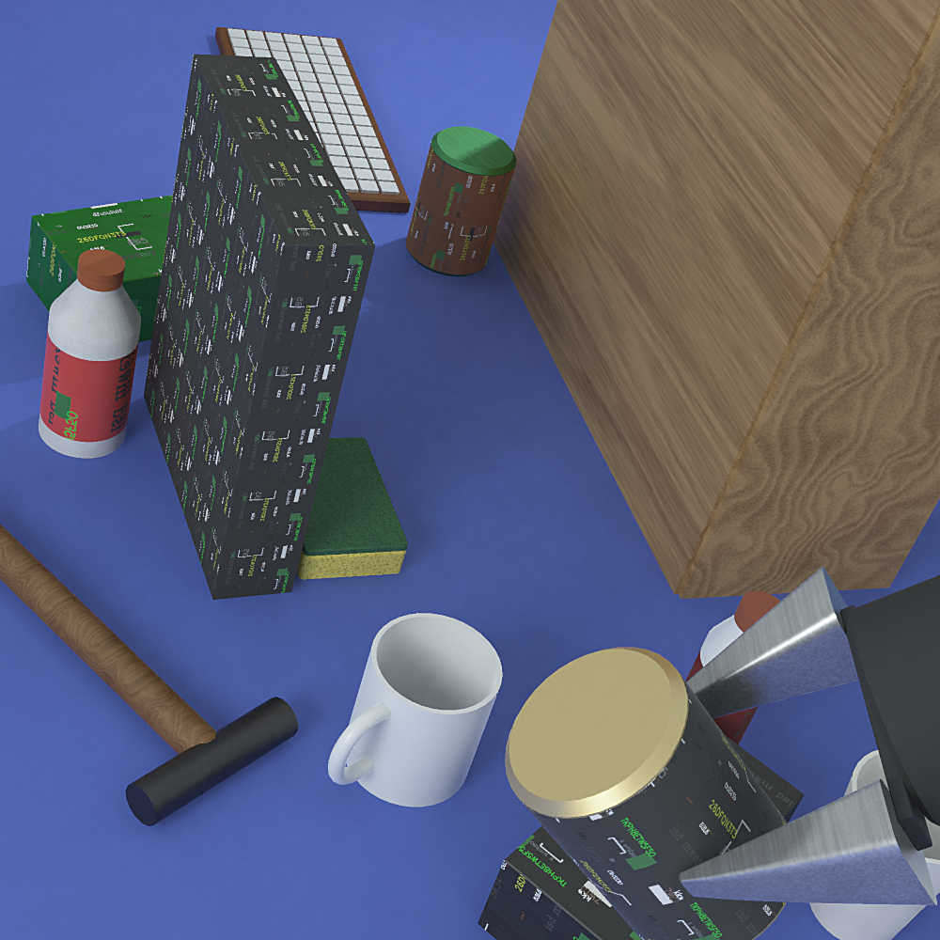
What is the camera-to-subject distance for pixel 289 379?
981 mm

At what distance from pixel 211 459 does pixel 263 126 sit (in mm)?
216

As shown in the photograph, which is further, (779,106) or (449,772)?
(779,106)

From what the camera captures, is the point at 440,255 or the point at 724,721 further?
the point at 440,255

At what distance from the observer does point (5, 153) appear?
1.425 metres

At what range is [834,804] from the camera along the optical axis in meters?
0.570

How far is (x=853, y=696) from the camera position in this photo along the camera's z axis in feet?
3.831

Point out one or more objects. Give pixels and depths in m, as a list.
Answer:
- mug (412,734): 0.960 m
- can (640,791): 0.574 m

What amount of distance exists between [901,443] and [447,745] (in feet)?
1.328

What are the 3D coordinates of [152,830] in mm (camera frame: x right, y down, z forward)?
(-180, 205, 945)

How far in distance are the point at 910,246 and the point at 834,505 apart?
0.224 meters

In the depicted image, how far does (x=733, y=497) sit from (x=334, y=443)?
0.286 metres

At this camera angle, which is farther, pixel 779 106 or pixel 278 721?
pixel 779 106

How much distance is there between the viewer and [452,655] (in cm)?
102.1

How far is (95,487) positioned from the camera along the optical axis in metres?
1.144

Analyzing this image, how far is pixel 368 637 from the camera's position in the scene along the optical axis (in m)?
1.098

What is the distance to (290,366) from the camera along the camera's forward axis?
975mm

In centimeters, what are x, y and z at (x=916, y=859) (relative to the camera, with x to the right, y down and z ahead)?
(15.2, 13.3, 56.6)
